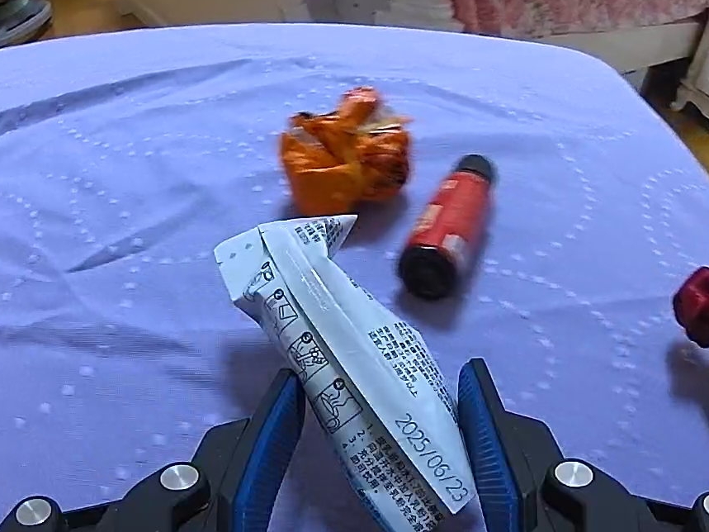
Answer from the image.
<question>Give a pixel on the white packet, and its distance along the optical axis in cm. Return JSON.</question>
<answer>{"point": [349, 362], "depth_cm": 10.6}</answer>
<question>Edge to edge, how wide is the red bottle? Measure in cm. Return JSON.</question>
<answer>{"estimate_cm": 2.3}</answer>
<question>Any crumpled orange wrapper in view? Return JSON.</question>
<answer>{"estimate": true}</answer>
